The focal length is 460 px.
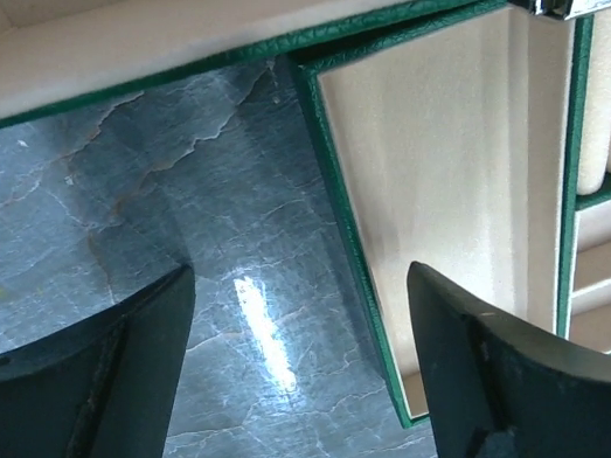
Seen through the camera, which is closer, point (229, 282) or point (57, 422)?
point (57, 422)

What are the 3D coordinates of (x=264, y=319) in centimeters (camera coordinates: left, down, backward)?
(1.5, 3.3, -17.0)

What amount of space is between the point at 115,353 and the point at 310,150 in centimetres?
7.6

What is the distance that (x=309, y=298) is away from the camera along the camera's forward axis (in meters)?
0.168

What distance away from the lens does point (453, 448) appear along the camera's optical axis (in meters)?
0.105

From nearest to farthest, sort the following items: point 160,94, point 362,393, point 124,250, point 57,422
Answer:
point 57,422
point 160,94
point 124,250
point 362,393

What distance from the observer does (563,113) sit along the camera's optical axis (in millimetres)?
118

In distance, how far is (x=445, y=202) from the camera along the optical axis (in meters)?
0.150

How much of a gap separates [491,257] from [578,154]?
0.054 m

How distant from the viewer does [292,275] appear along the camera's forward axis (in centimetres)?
16.0

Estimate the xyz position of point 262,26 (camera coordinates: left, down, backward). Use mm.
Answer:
(5, -24, -53)

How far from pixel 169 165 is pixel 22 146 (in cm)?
3.7

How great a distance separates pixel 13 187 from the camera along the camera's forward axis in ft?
0.403

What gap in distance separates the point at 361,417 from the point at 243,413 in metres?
0.058

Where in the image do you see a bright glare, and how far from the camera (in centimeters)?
(262,333), 17.4 centimeters

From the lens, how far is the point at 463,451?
0.323 feet

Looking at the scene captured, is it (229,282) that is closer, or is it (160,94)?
(160,94)

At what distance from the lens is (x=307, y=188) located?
14.1cm
